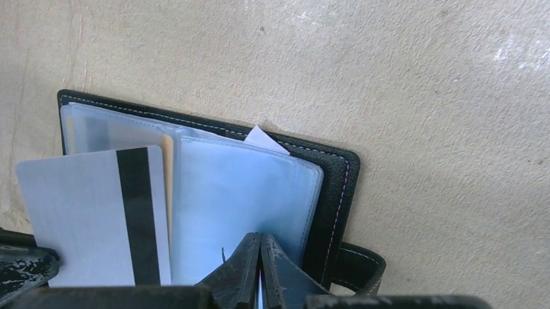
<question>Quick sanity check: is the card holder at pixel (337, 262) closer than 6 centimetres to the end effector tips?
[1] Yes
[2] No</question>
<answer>[1] Yes</answer>
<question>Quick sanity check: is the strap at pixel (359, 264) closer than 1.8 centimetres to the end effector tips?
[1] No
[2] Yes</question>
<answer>[1] No</answer>
